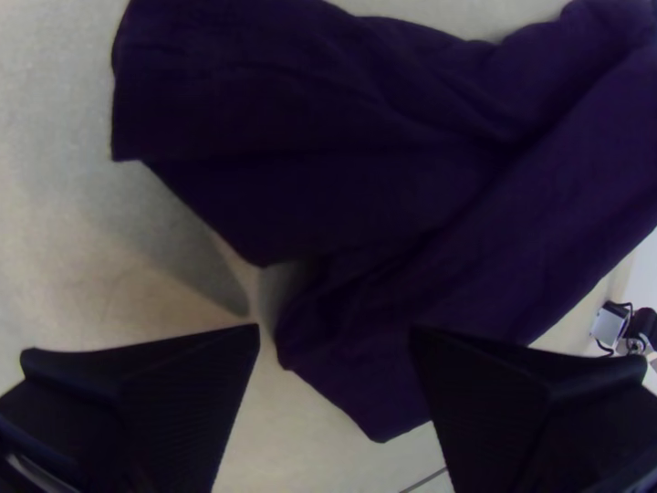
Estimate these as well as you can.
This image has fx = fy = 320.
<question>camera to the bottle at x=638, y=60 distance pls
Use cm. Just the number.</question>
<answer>Not in this picture</answer>
